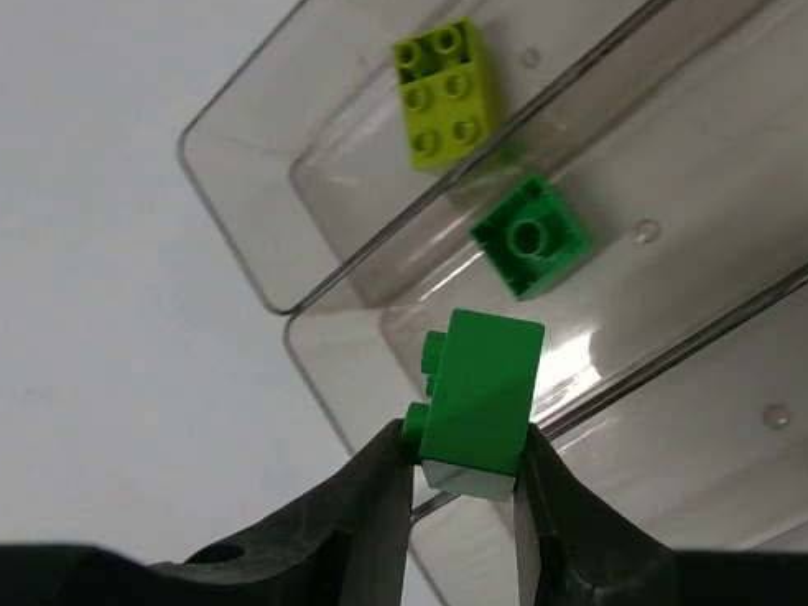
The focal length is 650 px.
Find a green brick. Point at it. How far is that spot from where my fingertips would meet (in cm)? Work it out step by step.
Where the fingertips would meet: pixel (463, 437), depth ≈ 14.9 cm
Green brick: pixel (534, 239), depth ≈ 22.9 cm
Forward = object depth − fingertip depth = 22.9 − 14.9 = 8.0 cm
Right of the fingertips ≈ 2.2 cm
Down from the fingertips ≈ -6.0 cm
Total distance = √(forward² + right² + down²) = √(8.0² + 2.2² + (-6.0)²) = 10.2 cm
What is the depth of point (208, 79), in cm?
29.2
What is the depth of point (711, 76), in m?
0.217
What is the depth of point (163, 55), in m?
0.300
